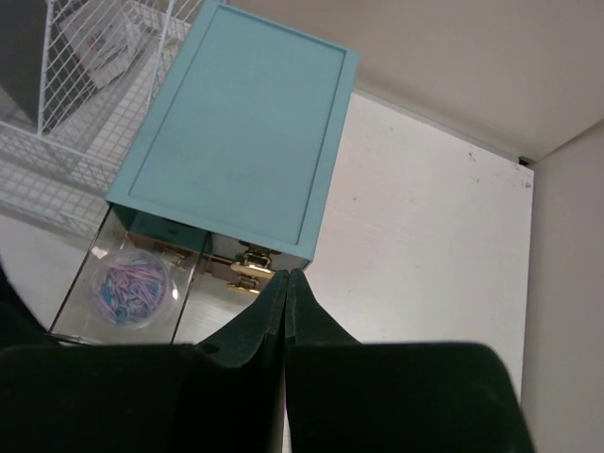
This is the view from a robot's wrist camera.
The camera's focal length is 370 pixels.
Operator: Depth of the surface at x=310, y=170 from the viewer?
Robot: Roughly 32.0 cm from the viewpoint.
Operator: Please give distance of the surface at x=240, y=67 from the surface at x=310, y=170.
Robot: I'd say 12.0 cm.
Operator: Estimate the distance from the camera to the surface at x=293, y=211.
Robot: The depth is 30.3 cm.
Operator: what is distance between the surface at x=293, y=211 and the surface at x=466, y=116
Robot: Approximately 40.0 cm.
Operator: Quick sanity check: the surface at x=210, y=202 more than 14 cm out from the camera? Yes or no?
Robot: Yes.
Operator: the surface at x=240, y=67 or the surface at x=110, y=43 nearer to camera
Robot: That would be the surface at x=240, y=67.
